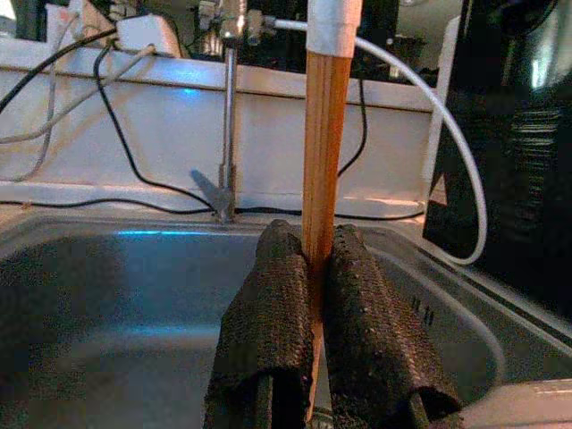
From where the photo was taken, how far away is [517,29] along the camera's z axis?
1.256 feet

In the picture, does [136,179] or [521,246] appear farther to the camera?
[136,179]

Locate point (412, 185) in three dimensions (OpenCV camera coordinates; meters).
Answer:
(0.230, -0.046, 0.654)

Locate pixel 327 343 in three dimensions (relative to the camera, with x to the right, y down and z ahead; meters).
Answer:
(0.009, 0.028, 0.075)

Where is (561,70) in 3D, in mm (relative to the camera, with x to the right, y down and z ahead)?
(254, -130, 330)

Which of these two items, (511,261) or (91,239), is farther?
(91,239)

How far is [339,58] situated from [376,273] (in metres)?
0.044

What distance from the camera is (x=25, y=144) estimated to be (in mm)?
520

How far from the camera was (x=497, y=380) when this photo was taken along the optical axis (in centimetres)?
24.8

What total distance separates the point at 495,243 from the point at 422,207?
0.832 ft

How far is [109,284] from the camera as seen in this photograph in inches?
19.21

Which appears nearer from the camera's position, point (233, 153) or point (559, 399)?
point (559, 399)

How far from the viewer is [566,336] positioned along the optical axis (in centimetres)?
29.9

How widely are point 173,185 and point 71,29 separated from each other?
10.11 inches

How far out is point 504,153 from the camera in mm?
386

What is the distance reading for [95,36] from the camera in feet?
1.651

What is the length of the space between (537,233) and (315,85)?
0.364 metres

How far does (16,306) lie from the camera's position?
1.274 feet

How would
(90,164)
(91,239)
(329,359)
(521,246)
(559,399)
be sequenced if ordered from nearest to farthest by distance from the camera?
(329,359) < (559,399) < (521,246) < (91,239) < (90,164)

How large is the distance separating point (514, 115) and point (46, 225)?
1.901ft

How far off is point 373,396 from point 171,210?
550 millimetres

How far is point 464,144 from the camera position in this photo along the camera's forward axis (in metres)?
0.328

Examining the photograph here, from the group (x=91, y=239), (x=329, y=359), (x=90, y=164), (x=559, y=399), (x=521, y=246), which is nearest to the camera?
(x=329, y=359)
